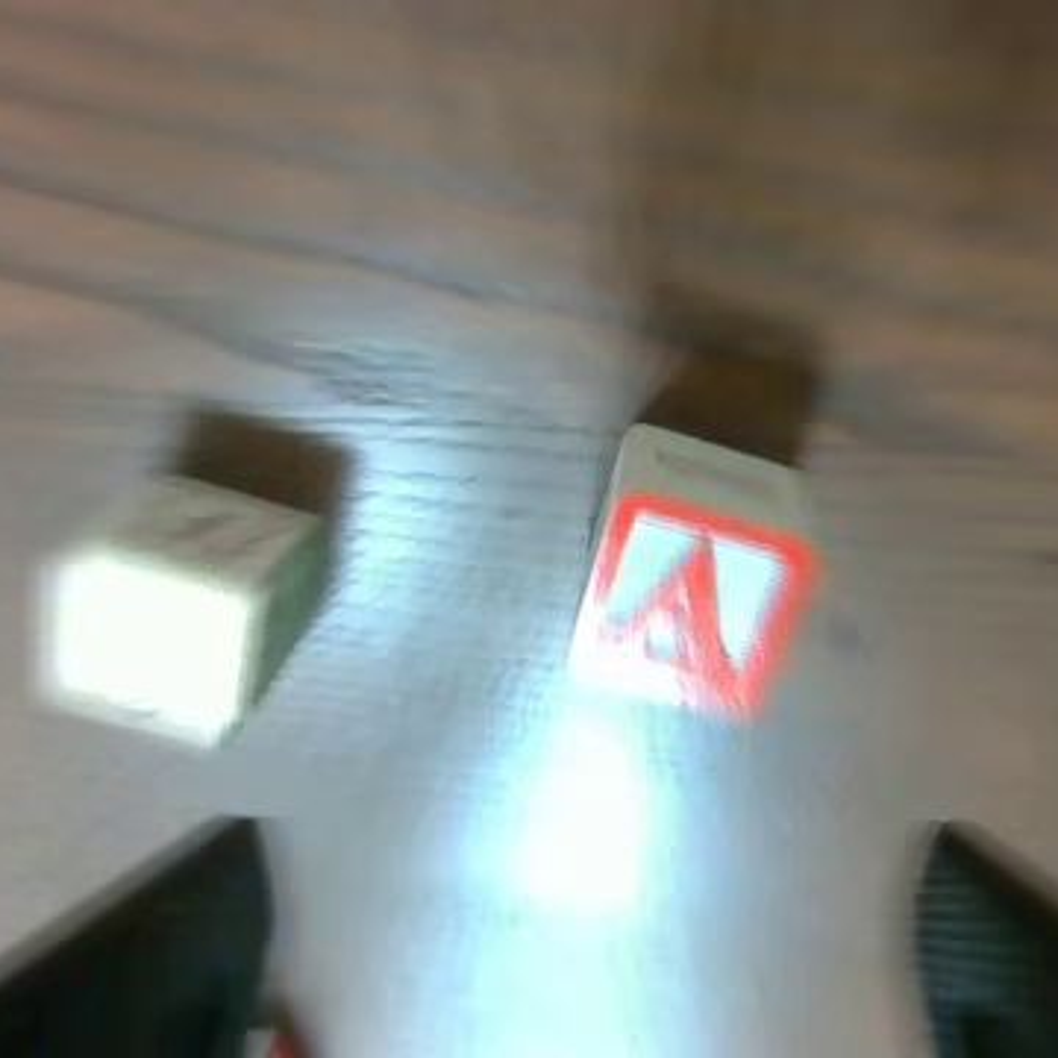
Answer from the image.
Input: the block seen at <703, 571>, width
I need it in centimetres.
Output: 3.0
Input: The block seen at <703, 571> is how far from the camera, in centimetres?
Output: 13.3
